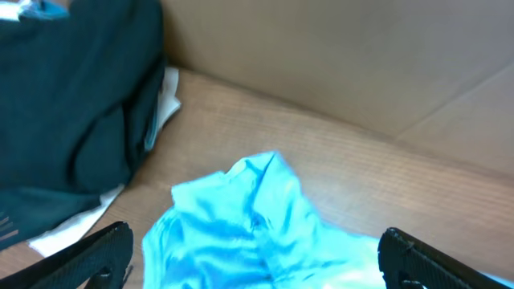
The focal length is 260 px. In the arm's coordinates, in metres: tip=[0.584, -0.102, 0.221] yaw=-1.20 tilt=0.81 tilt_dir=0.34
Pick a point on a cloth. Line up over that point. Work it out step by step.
Cloth: pixel (79, 87)
Where the gripper would land: (250, 239)
Gap right in the picture ≈ -0.144 m
Gap up in the picture ≈ 0.116 m
Picture right, in the arm's axes = (cos(yaw), sin(yaw)) = (cos(-1.20), sin(-1.20)) = (0.362, -0.932)
Picture up, in the arm's axes = (-sin(yaw), cos(yaw)) = (0.932, 0.362)
Move = gap right × picture right + gap up × picture up = -0.144 × (0.362, -0.932) + 0.116 × (0.932, 0.362) = (0.056, 0.176) m
New position = tip + move = (0.584, -0.102) + (0.056, 0.176) = (0.640, 0.074) m
Distance to move = √(0.056² + 0.176²) = 0.185 m
Lined up to begin with (within 0.02 m)? 0.185 ≥ 0.02, so no
